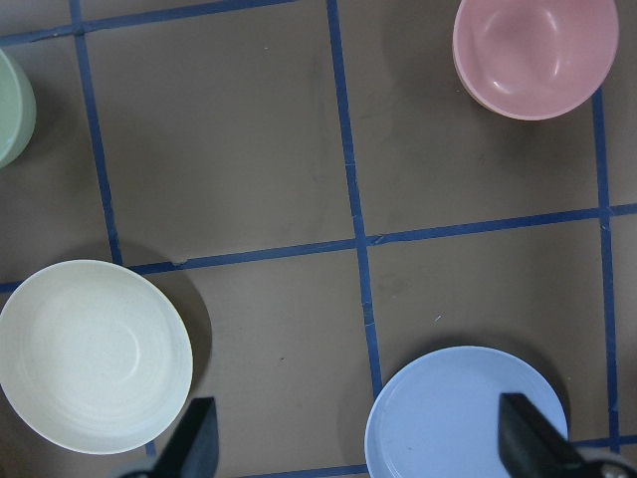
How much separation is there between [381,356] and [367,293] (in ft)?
0.222

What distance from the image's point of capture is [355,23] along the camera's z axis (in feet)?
1.428

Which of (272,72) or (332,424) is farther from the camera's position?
(332,424)

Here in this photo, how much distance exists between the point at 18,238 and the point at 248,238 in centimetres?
23.7

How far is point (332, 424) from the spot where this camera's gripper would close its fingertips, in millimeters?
352

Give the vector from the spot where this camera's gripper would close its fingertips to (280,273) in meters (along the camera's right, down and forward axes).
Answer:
(-0.056, -0.022, 0.306)

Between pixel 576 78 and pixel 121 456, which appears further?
pixel 121 456

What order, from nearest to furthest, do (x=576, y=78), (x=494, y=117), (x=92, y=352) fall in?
(x=576, y=78), (x=494, y=117), (x=92, y=352)

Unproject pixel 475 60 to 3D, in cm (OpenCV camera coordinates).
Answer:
(13.9, -16.2, 42.3)

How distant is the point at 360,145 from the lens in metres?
0.449

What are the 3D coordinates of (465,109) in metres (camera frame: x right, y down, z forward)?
(0.135, -0.122, 0.442)

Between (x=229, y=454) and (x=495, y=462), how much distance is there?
0.920 feet

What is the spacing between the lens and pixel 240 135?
0.451m

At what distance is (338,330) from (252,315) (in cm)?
9.0

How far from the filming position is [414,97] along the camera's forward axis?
1.450 ft

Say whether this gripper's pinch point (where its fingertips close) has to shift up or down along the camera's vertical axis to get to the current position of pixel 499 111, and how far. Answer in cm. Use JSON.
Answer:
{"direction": "up", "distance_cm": 16.7}

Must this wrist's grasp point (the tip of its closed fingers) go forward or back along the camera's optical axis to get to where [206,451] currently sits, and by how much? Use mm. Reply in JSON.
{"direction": "back", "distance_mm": 28}

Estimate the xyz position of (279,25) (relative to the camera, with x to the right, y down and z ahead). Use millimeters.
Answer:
(-43, -200, 437)

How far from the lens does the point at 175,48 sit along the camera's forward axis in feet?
1.451

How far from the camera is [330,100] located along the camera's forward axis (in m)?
0.444

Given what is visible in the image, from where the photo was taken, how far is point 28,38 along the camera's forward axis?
444 millimetres

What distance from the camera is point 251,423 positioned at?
485mm

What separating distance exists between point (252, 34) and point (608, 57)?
1.031ft

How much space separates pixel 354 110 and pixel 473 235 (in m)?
0.170

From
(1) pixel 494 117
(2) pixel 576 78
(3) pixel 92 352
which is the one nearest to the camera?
(2) pixel 576 78

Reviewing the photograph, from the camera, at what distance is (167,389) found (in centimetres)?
47.2
